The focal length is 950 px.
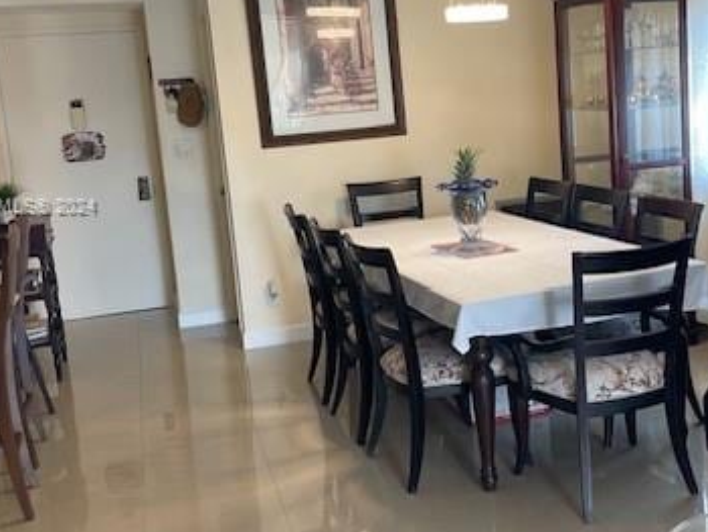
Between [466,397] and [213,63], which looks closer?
[466,397]

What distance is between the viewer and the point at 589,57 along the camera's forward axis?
17.1 feet

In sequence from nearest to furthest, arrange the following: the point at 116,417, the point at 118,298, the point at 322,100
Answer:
1. the point at 116,417
2. the point at 322,100
3. the point at 118,298

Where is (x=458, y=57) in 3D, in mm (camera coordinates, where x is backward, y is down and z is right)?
(-5853, -1304, 650)

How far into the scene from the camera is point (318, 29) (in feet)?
18.3

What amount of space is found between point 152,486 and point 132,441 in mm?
571

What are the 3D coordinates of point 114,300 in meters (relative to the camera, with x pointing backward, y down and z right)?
(-6.92, 0.23, -1.66)

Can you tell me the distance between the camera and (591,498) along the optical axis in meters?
3.28

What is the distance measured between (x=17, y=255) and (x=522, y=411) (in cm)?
196

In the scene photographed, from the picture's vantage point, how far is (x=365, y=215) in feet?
18.6

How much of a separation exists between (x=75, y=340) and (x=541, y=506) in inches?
152

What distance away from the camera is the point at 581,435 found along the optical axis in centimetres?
317

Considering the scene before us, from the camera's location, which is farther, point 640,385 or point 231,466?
point 231,466

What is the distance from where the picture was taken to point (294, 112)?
564cm

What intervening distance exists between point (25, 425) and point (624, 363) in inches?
96.3

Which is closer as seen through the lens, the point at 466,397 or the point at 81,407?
the point at 466,397

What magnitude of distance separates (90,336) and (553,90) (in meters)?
3.39

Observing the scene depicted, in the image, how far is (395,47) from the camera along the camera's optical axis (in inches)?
225

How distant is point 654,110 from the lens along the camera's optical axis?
4.96m

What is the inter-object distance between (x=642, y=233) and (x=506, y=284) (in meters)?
0.99

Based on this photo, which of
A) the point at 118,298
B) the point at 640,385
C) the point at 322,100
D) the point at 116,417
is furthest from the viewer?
the point at 118,298

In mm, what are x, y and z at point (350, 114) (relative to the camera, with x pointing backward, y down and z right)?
(-5721, -915, -16)

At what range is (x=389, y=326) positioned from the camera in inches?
147
